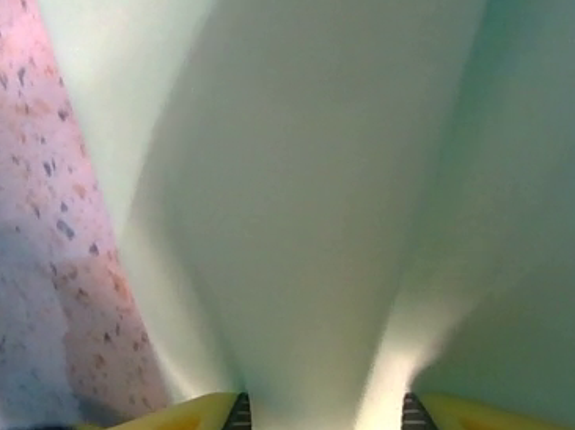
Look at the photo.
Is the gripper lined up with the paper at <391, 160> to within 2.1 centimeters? no
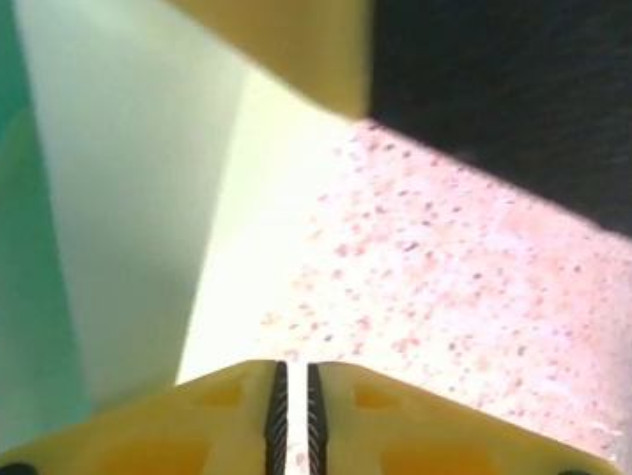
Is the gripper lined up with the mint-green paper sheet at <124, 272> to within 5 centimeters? yes
